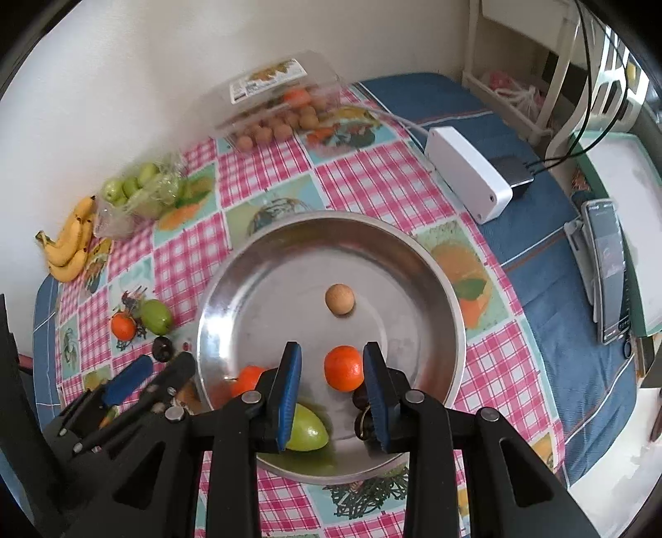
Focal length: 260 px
| sensor-to-white box @ (468, 180) distance | 22.1 centimetres |
| farther object (the spot at (371, 372) | the dark fruit @ (361, 398)) | The dark fruit @ (361, 398) |
| the steel bowl @ (439, 282) camera depth | 19.2 centimetres |
| sensor-to-small tan fruit @ (339, 299) distance | 21.3 centimetres |
| closest between the green fruit @ (307, 428) and the spot at (160, 178) | The green fruit @ (307, 428) |
| Distance (the green fruit @ (307, 428), the spot at (341, 164)) | 28.3 centimetres |
| camera depth of the spot at (262, 307) | 24.5 centimetres |
| Euclidean the white box @ (468, 180)–the spot at (483, 368) | 18.7 centimetres |
